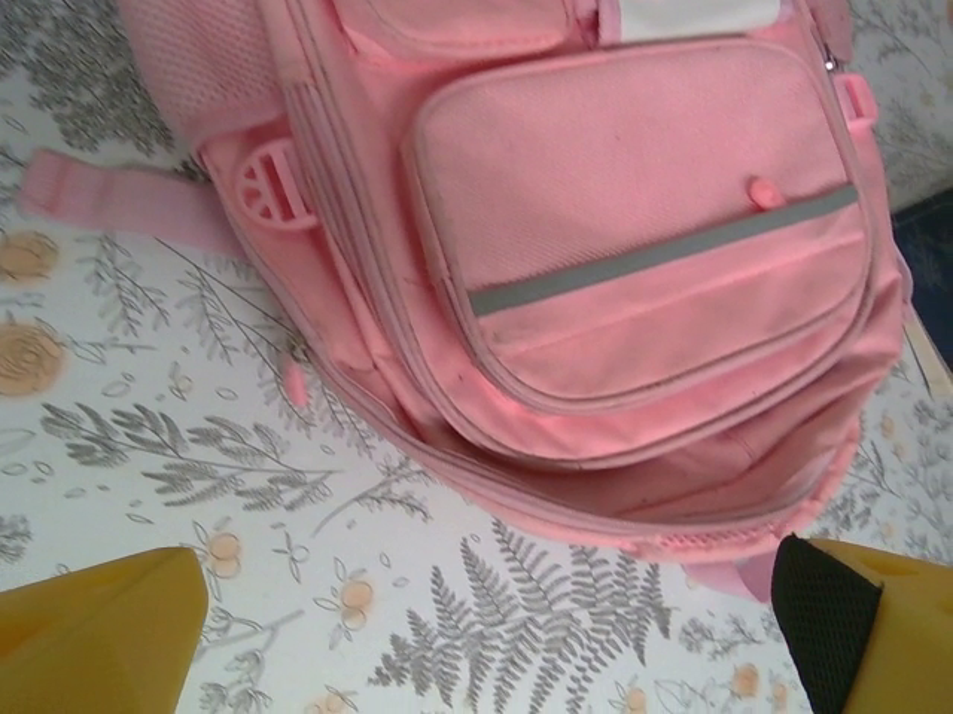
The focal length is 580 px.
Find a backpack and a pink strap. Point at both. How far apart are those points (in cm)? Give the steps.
Backpack: pixel (571, 238), depth ≈ 23.6 cm
Pink strap: pixel (64, 189), depth ≈ 22.3 cm
Gap across the image ≈ 19.9 cm
Depth gap = 23.6 − 22.3 = 1.3 cm
Straight-line distance = √(gap across the image² + depth gap²) = √(19.9² + 1.3²) = 19.9 cm
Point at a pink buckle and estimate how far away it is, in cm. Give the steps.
Pixel: (265, 185)
Edge pixels: (258, 148), (285, 230)
Size in pixels = √((285 − 258)² + (230 − 148)²) = 86 px
True size ≈ 3.0 cm
Depth = focal length × true size / size in pixels = 580 × 3.0 / 86 = 20.2 cm
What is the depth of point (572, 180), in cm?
23.6
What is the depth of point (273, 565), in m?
0.237
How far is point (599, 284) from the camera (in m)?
0.241
